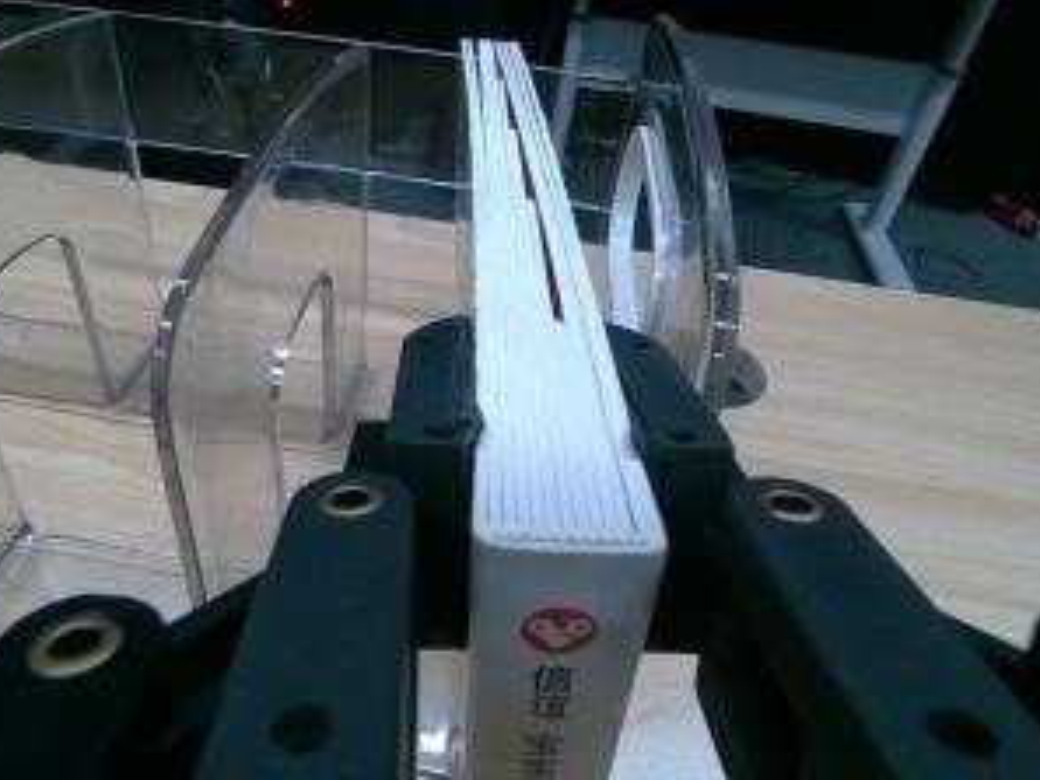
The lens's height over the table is 19.7 cm.
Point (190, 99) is 10.3 cm above the table.
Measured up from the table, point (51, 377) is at 0.0 cm.
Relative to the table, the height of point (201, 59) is 11.6 cm.
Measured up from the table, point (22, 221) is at 8.7 cm.
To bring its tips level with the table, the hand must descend 11.9 cm.
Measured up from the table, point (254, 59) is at 11.7 cm.
